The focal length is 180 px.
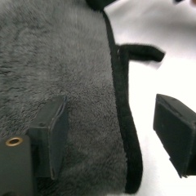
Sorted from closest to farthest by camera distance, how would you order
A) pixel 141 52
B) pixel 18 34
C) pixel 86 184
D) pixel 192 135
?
pixel 192 135, pixel 86 184, pixel 18 34, pixel 141 52

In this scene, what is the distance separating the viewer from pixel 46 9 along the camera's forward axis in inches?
5.38

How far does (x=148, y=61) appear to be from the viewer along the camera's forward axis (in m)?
0.17

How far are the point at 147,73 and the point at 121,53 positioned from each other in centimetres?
3.8

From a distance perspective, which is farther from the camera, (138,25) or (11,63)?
(138,25)

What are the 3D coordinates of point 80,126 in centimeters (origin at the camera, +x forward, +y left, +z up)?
(9.6, 1.0, -1.6)

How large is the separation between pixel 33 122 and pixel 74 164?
32 millimetres

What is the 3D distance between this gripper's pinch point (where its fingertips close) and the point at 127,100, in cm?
1.5

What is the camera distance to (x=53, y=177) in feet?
0.23

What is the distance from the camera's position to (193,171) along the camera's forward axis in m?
0.07

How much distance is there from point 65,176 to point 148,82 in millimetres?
111

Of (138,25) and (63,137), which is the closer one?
(63,137)

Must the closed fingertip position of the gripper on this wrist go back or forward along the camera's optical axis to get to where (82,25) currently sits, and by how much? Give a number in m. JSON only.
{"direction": "forward", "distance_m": 0.026}

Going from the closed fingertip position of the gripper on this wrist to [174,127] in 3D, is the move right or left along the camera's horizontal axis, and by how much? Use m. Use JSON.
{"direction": "right", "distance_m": 0.028}

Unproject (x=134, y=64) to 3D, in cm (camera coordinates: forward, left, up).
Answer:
(16.5, -3.4, 3.1)

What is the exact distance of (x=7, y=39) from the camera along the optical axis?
0.392 ft

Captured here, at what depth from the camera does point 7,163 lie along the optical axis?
0.05 m

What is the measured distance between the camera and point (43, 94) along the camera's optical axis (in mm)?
101

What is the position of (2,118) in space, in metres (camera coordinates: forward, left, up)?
(0.090, 0.049, -0.010)

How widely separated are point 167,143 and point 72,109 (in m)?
0.05

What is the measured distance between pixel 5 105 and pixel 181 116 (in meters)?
0.09

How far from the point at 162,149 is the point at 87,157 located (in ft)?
0.22

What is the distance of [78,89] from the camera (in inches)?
4.49

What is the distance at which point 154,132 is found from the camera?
140 millimetres

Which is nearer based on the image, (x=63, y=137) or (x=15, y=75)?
(x=63, y=137)

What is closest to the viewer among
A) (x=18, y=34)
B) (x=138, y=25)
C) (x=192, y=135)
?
(x=192, y=135)

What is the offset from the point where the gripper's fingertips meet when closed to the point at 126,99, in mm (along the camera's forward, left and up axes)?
(3, -12, 7)
